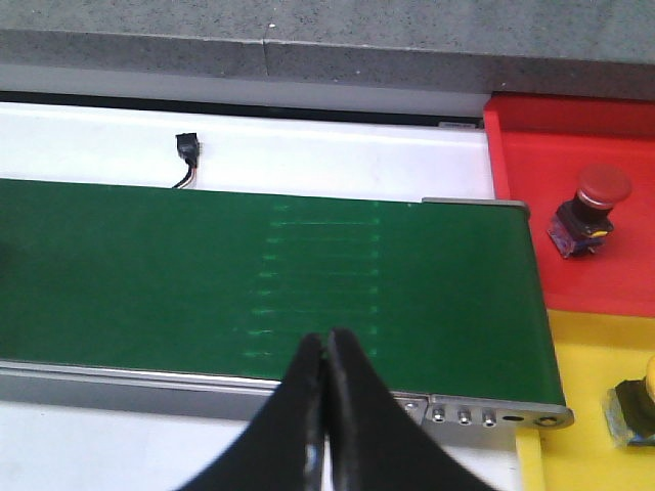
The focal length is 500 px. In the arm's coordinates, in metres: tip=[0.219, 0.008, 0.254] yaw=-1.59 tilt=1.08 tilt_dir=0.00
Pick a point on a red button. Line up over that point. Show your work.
Red button: pixel (606, 184)
Where the gripper would land: below the image
Error right in the image ≈ 0.195 m
Error up in the image ≈ 0.222 m
Image right, in the arm's axes = (cos(yaw), sin(yaw)) = (cos(-1.59), sin(-1.59)) = (-0.019, -1.000)
Image up, in the arm's axes = (-sin(yaw), cos(yaw)) = (1.000, -0.019)
Move = error right × image right + error up × image up = 0.195 × (-0.019, -1.000) + 0.222 × (1.000, -0.019) = (0.218, -0.199) m
Target = tip + move = (0.219, 0.008) + (0.218, -0.199) = (0.437, -0.191) m
Distance to move = √(0.218² + (-0.199)²) = 0.295 m
Lined up before the move (within 0.02 m)? 0.295 ≥ 0.02, so no
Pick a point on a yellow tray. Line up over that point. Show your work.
Yellow tray: pixel (604, 350)
Where the gripper would land: below the image
Error right in the image ≈ 0.188 m
Error up in the image ≈ 0.130 m
Image right, in the arm's axes = (cos(yaw), sin(yaw)) = (cos(-1.59), sin(-1.59)) = (-0.019, -1.000)
Image up, in the arm's axes = (-sin(yaw), cos(yaw)) = (1.000, -0.019)
Move = error right × image right + error up × image up = 0.188 × (-0.019, -1.000) + 0.130 × (1.000, -0.019) = (0.126, -0.190) m
Target = tip + move = (0.219, 0.008) + (0.126, -0.190) = (0.345, -0.182) m
Distance to move = √(0.126² + (-0.190)²) = 0.228 m
Lined up before the move (within 0.02 m)? 0.228 ≥ 0.02, so no
